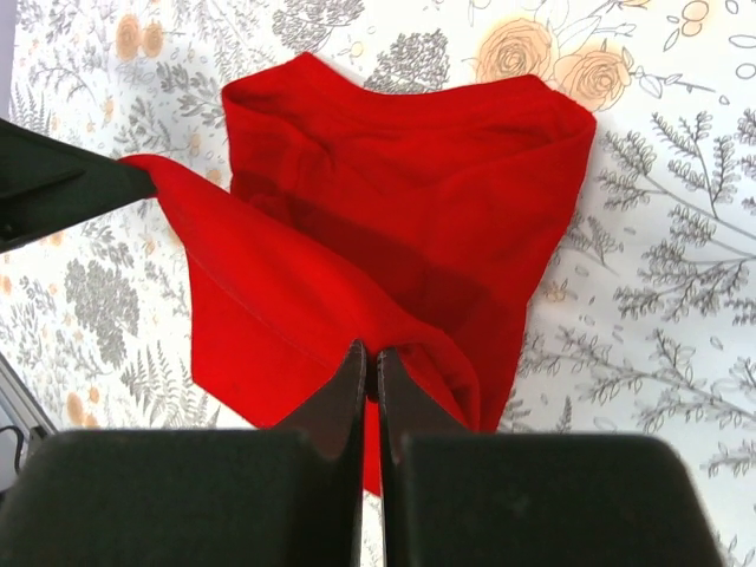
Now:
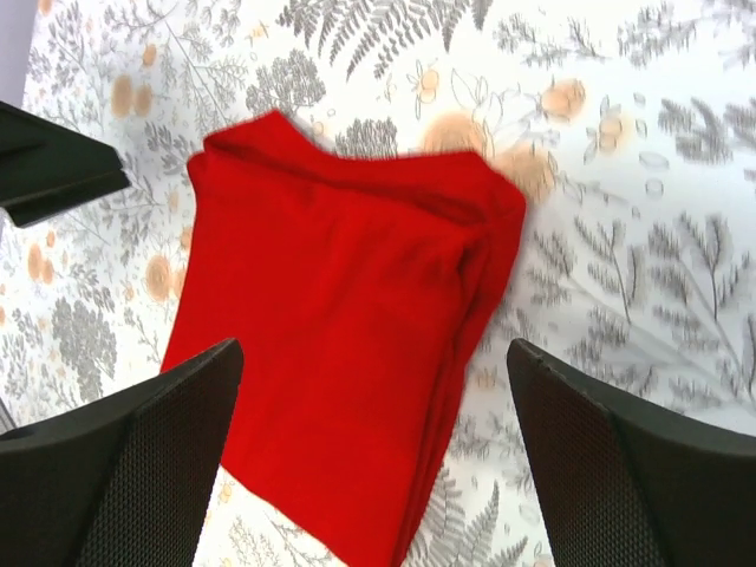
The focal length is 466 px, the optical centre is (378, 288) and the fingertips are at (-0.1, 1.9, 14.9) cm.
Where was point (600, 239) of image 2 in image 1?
[683, 134]
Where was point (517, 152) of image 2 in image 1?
[587, 51]
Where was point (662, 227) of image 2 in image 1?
[754, 113]
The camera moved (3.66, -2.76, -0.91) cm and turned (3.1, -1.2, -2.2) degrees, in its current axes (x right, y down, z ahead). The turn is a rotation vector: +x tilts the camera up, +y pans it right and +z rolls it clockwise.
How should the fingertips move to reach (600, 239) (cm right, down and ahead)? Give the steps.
Match in image 1: (683, 134)
Lens distortion: small
Corrected for the turn = (683, 134) rotated by (-3.1, 1.2, 2.2) degrees = (697, 171)
Parallax in x = 697 − 600 = 97 px
Pixels from centre = 697 − 378 = 319 px
Depth = (focal length × move right − pixels from centre × move ahead) / parallax = (466 × 3.66 − 319 × (-0.91)) / 97 = (1705.56 − (-290.29)) / 97 = 1995.85 / 97 = 20.6 cm
Right of the camera = (x − centre x) × depth / focal length = (600 − 378) × 20.6 / 466 = 9.8 cm
Down from the camera = (y − centre y) × depth / focal length = (239 − 288) × 20.6 / 466 = -2.2 cm
From the fingertips = (right, down, depth) − fingertips = (9.8, -2.2, 20.6) − (-0.1, 1.9, 14.9) = (9.9, -4.1, 5.7) cm
Is that point where the fingertips would close? no
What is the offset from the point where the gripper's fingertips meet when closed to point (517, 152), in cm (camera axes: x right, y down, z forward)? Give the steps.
Match in image 1: (587, 51)
Lens distortion: small
Corrected for the turn = (587, 51) rotated by (-3.1, 1.2, 2.2) degrees = (602, 88)
Parallax in x = 602 − 517 = 85 px
Pixels from centre = 602 − 378 = 224 px
Depth = (focal length × move right − pixels from centre × move ahead) / parallax = (466 × 3.66 − 224 × (-0.91)) / 85 = (1705.56 − (-203.84)) / 85 = 1909.4 / 85 = 22.5 cm
Right of the camera = (x − centre x) × depth / focal length = (517 − 378) × 22.5 / 466 = 6.7 cm
Down from the camera = (y − centre y) × depth / focal length = (152 − 288) × 22.5 / 466 = -6.6 cm
From the fingertips = (right, down, depth) − fingertips = (6.7, -6.6, 22.5) − (-0.1, 1.9, 14.9) = (6.8, -8.5, 7.6) cm
Is that point where the fingertips would close? no
